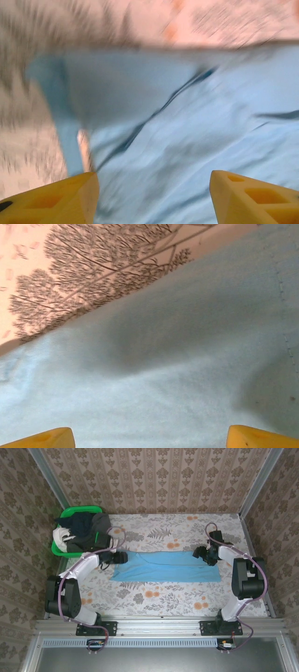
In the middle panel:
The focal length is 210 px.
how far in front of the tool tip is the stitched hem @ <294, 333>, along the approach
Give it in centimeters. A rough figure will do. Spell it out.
Two centimetres

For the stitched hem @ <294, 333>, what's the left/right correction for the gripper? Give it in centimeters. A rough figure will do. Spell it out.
Right by six centimetres

